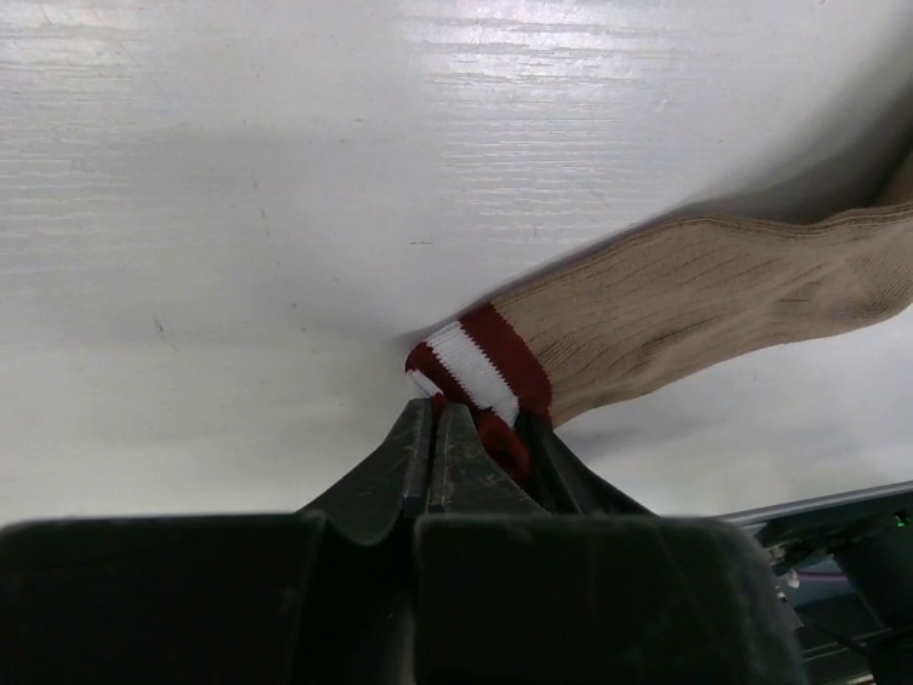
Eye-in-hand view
1. Going left to right through the image, is the red-and-white striped cuff the first of the red-and-white striped cuff and the sock seen at 682,296 you would count? Return JSON.
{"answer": "yes"}
2. If a tool sweeps the sock seen at 682,296 rightward in the camera image, does the sock seen at 682,296 get closer to the red-and-white striped cuff? Return JSON.
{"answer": "no"}
